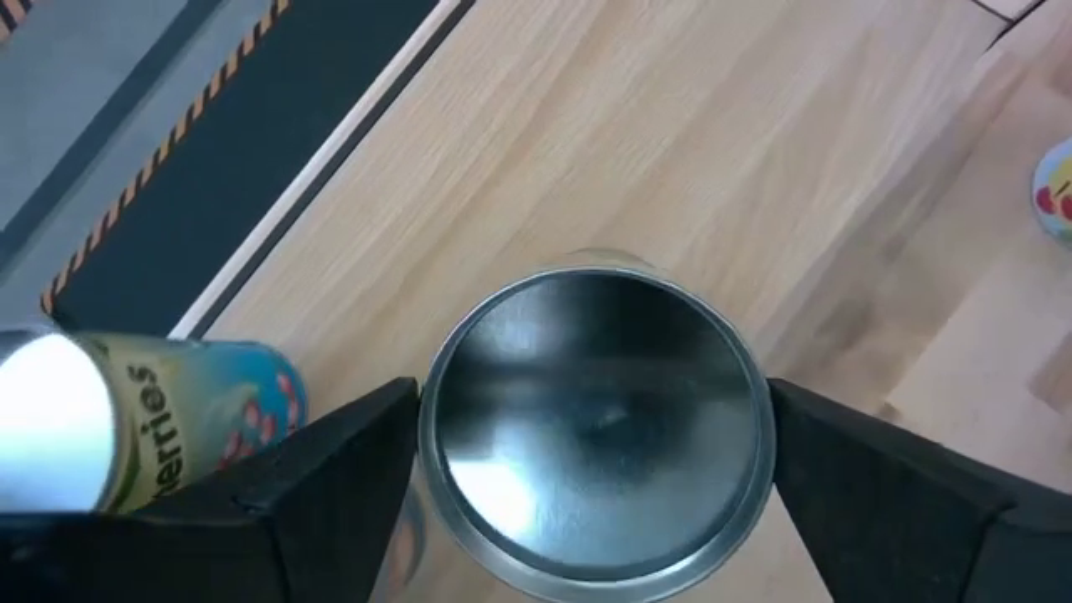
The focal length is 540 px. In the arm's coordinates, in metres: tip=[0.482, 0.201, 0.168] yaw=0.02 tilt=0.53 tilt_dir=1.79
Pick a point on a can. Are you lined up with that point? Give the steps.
Can: at (590, 426)
Spot straight below the gripper: (591, 401)
Gap right in the image ≈ 0.000 m
Gap up in the image ≈ -0.005 m
Image right, in the arm's axes = (cos(yaw), sin(yaw)) = (cos(0.02), sin(0.02)) = (1.000, 0.020)
Image up, in the arm's axes = (-sin(yaw), cos(yaw)) = (-0.020, 1.000)
Move = gap right * image right + gap up * image up = 0.000 * (1.000, 0.020) + (-0.005) * (-0.020, 1.000) = (0.000, -0.005) m
New position = tip + move = (0.482, 0.201) + (0.000, -0.005) = (0.482, 0.196) m
Length of the move = sqrt(0.000^2 + (-0.005)^2) = 0.005 m
Lined up (within 0.02 m)? 0.005 < 0.02, so yes
